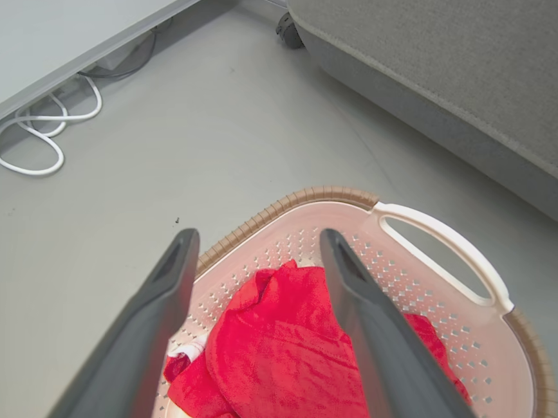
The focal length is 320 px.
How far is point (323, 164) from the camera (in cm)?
46.3
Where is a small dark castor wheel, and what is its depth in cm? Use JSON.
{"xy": [285, 30], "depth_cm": 57.0}
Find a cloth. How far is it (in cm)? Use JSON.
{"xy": [268, 391], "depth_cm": 24.9}
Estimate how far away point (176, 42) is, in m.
0.61
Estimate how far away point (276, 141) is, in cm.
48.8
